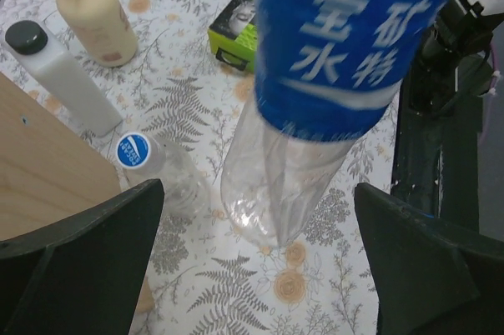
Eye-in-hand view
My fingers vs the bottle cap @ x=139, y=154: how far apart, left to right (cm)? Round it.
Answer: Left: 9 centimeters.
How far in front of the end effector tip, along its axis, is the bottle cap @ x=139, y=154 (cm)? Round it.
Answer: 7 centimeters.
